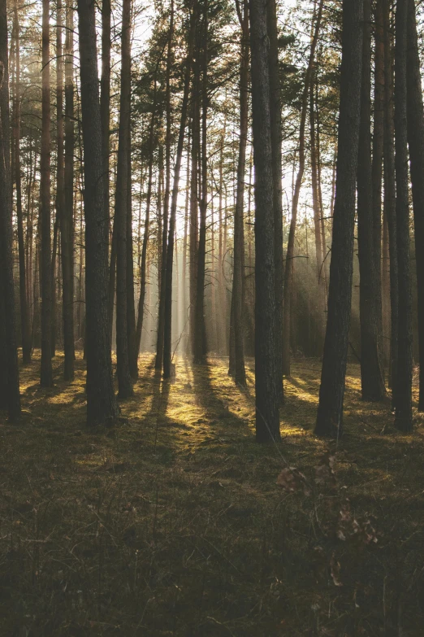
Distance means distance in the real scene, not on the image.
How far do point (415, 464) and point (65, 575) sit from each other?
4263 millimetres

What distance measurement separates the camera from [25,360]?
59.4ft

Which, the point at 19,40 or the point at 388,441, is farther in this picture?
the point at 19,40

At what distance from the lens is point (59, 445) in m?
7.24

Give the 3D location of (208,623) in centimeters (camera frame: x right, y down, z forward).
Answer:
(-2, 171, 283)

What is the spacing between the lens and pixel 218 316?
32.2 metres

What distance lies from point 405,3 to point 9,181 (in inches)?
286

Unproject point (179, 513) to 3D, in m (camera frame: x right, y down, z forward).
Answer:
(-0.28, 1.70, 4.39)

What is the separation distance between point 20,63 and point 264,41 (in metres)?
16.6

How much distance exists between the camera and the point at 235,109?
67.9ft

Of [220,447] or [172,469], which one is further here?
[220,447]

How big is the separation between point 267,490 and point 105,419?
3.98 metres

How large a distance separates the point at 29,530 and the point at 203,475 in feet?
7.55

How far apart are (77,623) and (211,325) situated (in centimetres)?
3112

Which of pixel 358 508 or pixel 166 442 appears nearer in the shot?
pixel 358 508

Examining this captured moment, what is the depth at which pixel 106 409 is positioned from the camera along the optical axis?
852 centimetres

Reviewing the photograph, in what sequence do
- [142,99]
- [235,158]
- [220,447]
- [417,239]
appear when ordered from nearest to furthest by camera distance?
1. [220,447]
2. [417,239]
3. [142,99]
4. [235,158]

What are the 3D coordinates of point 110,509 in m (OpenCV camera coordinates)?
(-0.90, 1.69, 4.46)

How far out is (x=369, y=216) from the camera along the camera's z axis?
10.6 metres

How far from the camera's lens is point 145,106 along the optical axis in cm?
1550

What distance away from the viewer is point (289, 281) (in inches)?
594

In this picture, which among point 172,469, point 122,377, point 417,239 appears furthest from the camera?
point 122,377

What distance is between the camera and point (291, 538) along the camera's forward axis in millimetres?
3863
